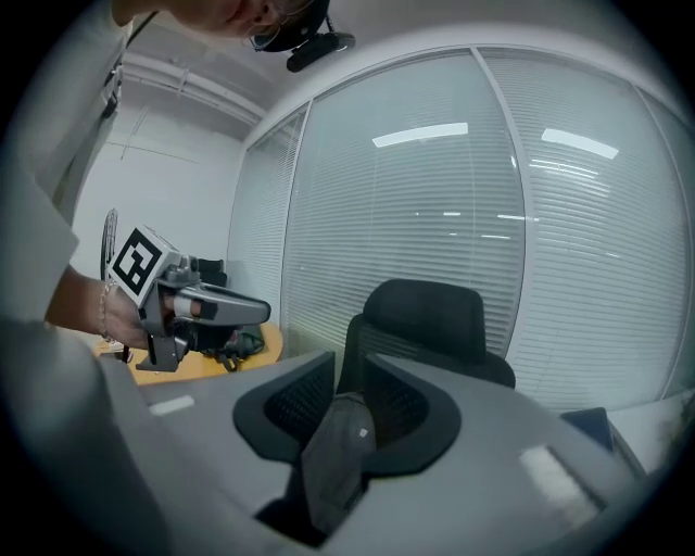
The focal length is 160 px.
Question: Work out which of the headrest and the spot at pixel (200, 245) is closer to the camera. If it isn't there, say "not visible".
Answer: the headrest

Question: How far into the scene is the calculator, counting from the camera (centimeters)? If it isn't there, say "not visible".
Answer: not visible

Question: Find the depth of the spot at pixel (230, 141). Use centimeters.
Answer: approx. 138.1 cm

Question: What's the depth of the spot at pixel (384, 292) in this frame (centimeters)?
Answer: approx. 48.6 cm

